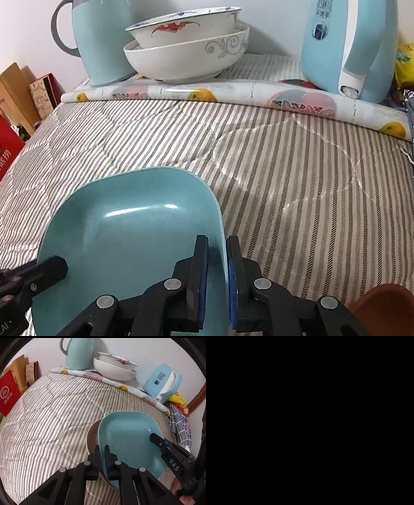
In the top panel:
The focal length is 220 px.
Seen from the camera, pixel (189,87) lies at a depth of 10.6 inches.
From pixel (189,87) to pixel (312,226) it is 8.7 inches.
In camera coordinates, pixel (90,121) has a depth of 12.2 inches.
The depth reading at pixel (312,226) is 6.1 inches.
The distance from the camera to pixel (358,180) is 6.8 inches.
